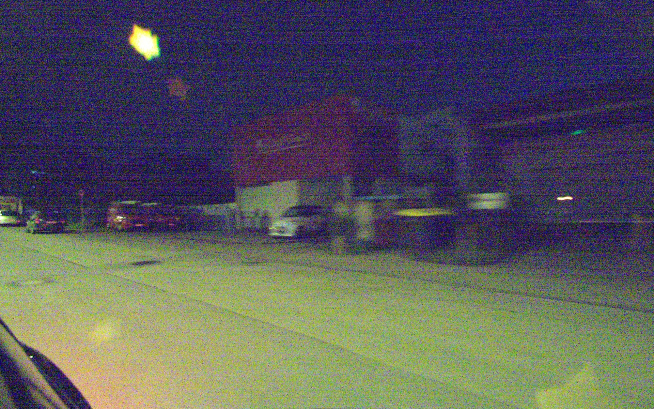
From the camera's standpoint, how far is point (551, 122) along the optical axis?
1475cm

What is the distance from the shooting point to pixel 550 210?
16.6 metres

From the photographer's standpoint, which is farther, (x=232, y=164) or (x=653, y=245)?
(x=232, y=164)

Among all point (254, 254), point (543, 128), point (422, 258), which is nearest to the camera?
point (422, 258)

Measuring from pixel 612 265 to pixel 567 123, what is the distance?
1106 centimetres

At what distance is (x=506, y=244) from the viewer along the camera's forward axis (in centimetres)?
927

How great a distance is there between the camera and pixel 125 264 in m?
9.37

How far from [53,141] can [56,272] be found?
3943 centimetres

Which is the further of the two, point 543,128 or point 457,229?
point 543,128

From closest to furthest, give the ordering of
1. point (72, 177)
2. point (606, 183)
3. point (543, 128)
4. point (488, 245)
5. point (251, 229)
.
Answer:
point (488, 245) < point (606, 183) < point (543, 128) < point (251, 229) < point (72, 177)

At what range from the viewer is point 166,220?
89.8 feet

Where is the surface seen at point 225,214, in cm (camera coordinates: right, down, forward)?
(-719, 80, 2530)

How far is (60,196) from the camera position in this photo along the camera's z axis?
3729cm

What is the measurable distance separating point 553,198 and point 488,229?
374 inches

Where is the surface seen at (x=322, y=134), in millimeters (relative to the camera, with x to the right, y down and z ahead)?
(4, -3637, 18602)

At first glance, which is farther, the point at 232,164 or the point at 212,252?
the point at 232,164

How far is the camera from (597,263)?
7.53 m

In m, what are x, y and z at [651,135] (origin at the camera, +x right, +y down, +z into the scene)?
(13.57, -2.72, 14.00)

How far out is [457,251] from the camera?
8.83m

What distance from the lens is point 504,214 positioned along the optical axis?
999cm

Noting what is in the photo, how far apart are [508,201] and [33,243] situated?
2081cm

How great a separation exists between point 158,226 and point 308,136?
15656 millimetres

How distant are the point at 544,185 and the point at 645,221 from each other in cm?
394
